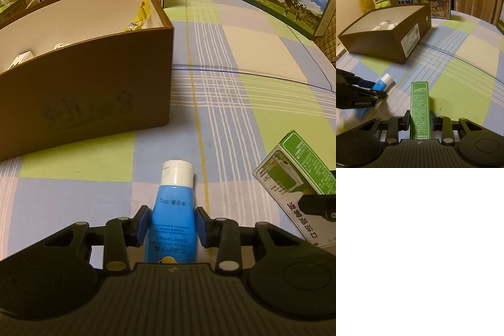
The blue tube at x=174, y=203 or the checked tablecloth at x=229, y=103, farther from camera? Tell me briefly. The more distant is the checked tablecloth.
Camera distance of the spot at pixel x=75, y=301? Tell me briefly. It's about 41 mm away.
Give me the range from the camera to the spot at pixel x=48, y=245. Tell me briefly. Approximately 69 mm.
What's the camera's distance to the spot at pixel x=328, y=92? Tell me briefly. Maybe 251 mm.
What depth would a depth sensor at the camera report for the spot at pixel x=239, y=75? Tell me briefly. The spot at pixel x=239, y=75 sits about 251 mm away.
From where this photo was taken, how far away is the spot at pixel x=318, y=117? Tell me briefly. Around 224 mm.
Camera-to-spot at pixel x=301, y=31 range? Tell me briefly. 339 mm, roughly.
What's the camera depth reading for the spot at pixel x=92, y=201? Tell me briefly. 175 mm.
